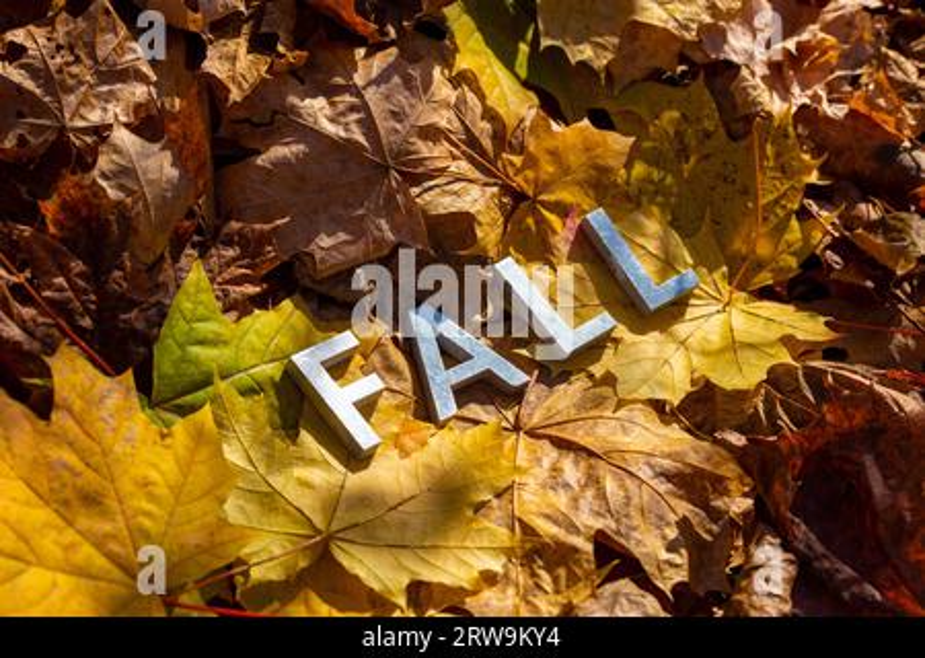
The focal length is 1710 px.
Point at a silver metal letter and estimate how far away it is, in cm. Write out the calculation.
Pixel: (338, 395)
Opposite edges: (315, 346), (368, 455)
Apparent span = √((368 - 315)² + (455 - 346)²) = 121 px
Physical span ≈ 4.5 cm
Distance = focal length · physical span / apparent span = 1710 · 4.5 / 121 = 63.6 cm
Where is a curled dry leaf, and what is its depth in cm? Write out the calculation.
Pixel: (354, 157)
Opposite edges: (218, 186), (482, 130)
Apparent span = √((482 - 218)² + (186 - 130)²) = 270 px
Physical span ≈ 10.7 cm
Distance = focal length · physical span / apparent span = 1710 · 10.7 / 270 = 67.8 cm
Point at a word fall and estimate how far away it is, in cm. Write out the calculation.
Pixel: (471, 350)
Opposite edges: (315, 404), (693, 272)
Apparent span = √((693 - 315)² + (404 - 272)²) = 400 px
Physical span ≈ 15.8 cm
Distance = focal length · physical span / apparent span = 1710 · 15.8 / 400 = 67.5 cm
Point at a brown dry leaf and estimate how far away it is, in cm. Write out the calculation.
Pixel: (623, 486)
Opposite edges: (465, 408), (736, 543)
Apparent span = √((736 - 465)² + (543 - 408)²) = 303 px
Physical span ≈ 11.5 cm
Distance = focal length · physical span / apparent span = 1710 · 11.5 / 303 = 64.9 cm
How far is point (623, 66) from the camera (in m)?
0.735
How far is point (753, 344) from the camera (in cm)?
68.0
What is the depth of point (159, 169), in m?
0.643
